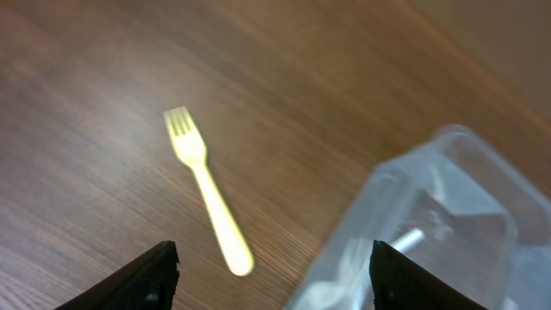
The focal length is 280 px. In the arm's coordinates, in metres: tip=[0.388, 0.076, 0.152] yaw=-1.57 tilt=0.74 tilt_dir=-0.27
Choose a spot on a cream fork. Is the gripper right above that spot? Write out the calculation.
Cream fork: at (190, 147)
Spot straight below the gripper: (230, 237)
Error right in the picture ≈ -0.040 m
Error up in the picture ≈ 0.079 m
Picture right, in the arm's axes = (cos(yaw), sin(yaw)) = (cos(-1.57), sin(-1.57)) = (0.001, -1.000)
Picture up, in the arm's axes = (-sin(yaw), cos(yaw)) = (1.000, 0.001)
Move = error right × picture right + error up × picture up = -0.040 × (0.001, -1.000) + 0.079 × (1.000, 0.001) = (0.079, 0.040) m
Target = tip + move = (0.388, 0.076) + (0.079, 0.040) = (0.467, 0.116) m
Distance to move = √(0.079² + 0.040²) = 0.089 m
Lined up (within 0.02 m)? 0.089 ≥ 0.02, so no
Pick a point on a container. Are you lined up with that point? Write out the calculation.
Container: at (446, 202)
Spot straight below the gripper: (230, 237)
Error right in the picture ≈ 0.229 m
Error up in the picture ≈ 0.036 m
Picture right, in the arm's axes = (cos(yaw), sin(yaw)) = (cos(-1.57), sin(-1.57)) = (0.001, -1.000)
Picture up, in the arm's axes = (-sin(yaw), cos(yaw)) = (1.000, 0.001)
Move = error right × picture right + error up × picture up = 0.229 × (0.001, -1.000) + 0.036 × (1.000, 0.001) = (0.036, -0.229) m
Target = tip + move = (0.388, 0.076) + (0.036, -0.229) = (0.424, -0.153) m
Distance to move = √(0.036² + (-0.229)²) = 0.232 m
Lined up (within 0.02 m)? 0.232 ≥ 0.02, so no
